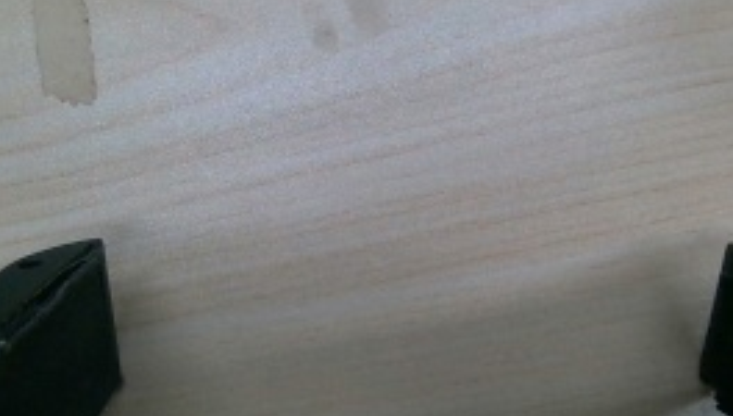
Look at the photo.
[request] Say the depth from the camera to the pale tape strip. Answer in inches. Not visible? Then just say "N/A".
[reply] 4.1
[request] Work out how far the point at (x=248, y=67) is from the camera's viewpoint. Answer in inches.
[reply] 4.1
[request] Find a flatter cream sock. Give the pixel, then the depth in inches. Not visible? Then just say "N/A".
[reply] N/A
